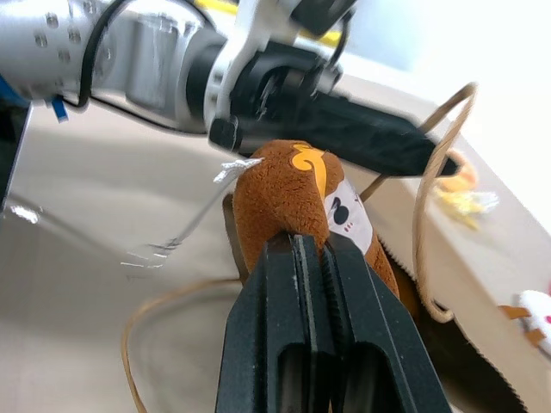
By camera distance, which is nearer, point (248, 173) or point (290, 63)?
point (248, 173)

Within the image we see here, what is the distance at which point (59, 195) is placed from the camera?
0.259m

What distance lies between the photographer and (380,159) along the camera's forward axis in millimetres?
149

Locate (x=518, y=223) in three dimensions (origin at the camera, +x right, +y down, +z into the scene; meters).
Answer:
(0.417, 0.027, 0.570)

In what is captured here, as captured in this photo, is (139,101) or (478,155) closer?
(139,101)

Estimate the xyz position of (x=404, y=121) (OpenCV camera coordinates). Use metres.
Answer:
(0.057, -0.037, 0.147)

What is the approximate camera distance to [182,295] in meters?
0.238

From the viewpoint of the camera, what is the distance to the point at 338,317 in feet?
0.204

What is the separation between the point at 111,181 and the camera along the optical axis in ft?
0.938

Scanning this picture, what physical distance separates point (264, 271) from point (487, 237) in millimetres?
526

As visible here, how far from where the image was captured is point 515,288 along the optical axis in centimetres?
42.9

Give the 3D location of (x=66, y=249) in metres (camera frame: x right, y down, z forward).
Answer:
(-0.143, 0.030, 0.233)

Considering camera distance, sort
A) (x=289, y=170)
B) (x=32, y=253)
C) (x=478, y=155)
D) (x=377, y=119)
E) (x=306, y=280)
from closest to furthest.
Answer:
(x=306, y=280) → (x=289, y=170) → (x=377, y=119) → (x=32, y=253) → (x=478, y=155)

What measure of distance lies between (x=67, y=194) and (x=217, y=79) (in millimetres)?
179

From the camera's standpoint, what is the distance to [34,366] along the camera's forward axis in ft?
0.604

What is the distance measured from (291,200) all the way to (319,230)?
0.012 m

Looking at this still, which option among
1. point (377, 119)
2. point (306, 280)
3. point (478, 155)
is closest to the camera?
point (306, 280)

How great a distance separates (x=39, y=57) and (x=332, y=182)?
0.533 ft

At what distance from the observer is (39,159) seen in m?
0.273

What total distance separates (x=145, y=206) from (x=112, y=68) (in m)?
0.125

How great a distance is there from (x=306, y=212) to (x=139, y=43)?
0.464 ft

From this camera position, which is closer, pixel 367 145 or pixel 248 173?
pixel 248 173

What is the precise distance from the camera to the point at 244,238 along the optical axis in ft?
0.358
